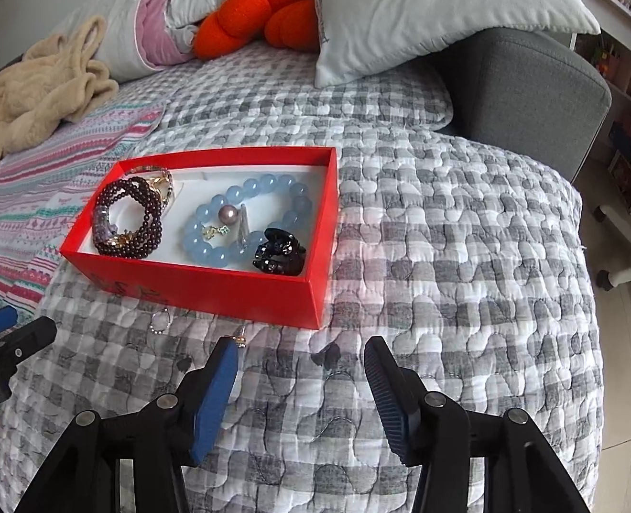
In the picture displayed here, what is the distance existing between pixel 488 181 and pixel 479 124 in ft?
0.37

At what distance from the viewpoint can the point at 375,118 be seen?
32.6cm

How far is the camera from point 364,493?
0.11m

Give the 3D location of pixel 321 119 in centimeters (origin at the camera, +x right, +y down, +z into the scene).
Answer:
(0.8, -15.3, 30.2)

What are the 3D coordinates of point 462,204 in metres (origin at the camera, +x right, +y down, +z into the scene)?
(0.116, -0.042, 0.208)

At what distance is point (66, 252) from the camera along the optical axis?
145 mm

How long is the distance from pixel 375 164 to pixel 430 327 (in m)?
0.15

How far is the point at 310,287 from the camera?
0.12 m

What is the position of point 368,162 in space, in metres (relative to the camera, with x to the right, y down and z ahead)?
(0.046, -0.081, 0.242)

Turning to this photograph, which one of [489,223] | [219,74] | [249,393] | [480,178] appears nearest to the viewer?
[249,393]

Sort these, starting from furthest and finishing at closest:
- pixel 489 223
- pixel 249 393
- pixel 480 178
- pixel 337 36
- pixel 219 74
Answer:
pixel 219 74
pixel 337 36
pixel 480 178
pixel 489 223
pixel 249 393

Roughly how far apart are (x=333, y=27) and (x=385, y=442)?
0.43 meters

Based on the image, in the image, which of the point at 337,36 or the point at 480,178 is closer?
the point at 480,178

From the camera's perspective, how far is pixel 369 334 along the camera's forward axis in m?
0.16

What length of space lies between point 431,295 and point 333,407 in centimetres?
8.9

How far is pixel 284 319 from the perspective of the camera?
0.16 m

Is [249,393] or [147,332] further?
[147,332]

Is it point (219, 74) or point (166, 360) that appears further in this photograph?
point (219, 74)

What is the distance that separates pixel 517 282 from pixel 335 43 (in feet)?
1.13

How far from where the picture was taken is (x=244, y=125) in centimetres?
30.1

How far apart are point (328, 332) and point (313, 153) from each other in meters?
0.11

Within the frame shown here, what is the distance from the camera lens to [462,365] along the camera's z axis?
0.466 feet

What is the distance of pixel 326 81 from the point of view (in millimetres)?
360
